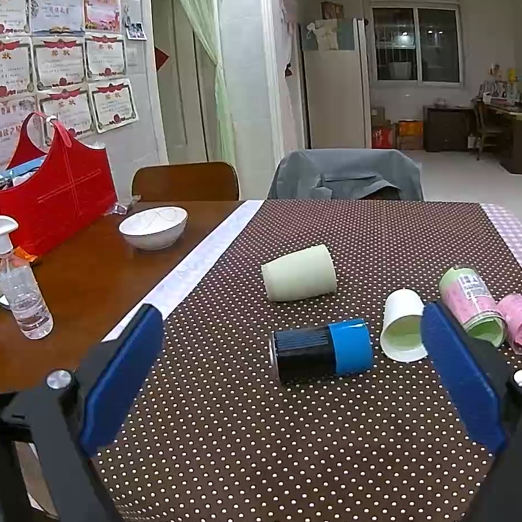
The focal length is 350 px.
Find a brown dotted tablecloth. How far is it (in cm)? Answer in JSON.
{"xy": [288, 433], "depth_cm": 31.3}
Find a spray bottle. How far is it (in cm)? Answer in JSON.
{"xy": [18, 280], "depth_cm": 44.0}
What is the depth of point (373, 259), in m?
0.647
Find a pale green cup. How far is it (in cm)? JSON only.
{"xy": [299, 272], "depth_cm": 52.7}
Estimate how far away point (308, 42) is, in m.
3.786
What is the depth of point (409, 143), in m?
4.870
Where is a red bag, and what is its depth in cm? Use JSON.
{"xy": [52, 190], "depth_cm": 80.2}
